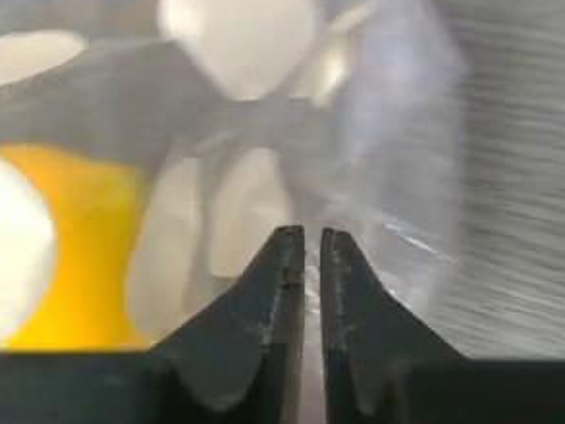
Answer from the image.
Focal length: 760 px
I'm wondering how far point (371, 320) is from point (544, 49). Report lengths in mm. Roughly 99 mm in a straight line.
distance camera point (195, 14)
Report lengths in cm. Roughly 20 cm.
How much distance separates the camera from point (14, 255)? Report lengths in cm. It's about 16 cm away.
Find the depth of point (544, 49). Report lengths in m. The depth is 0.17 m.
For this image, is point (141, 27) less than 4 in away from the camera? No.
